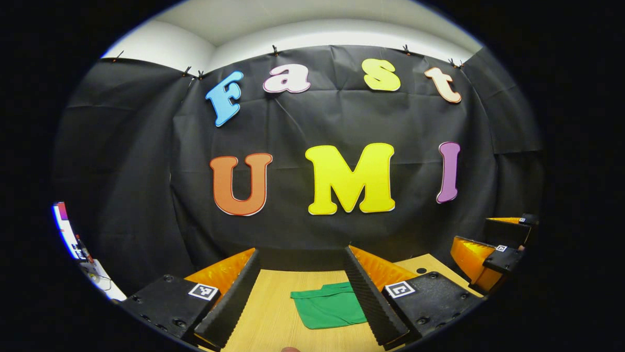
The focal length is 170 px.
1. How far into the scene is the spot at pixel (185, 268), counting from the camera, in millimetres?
Around 545 millimetres.
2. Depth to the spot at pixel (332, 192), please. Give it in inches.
Around 22 inches.
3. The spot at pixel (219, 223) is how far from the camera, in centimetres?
Around 61 centimetres.
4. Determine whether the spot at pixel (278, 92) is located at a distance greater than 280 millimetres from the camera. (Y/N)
Y.
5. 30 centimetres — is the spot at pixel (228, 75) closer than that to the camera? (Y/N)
N.
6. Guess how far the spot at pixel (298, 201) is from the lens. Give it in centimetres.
Around 56 centimetres.
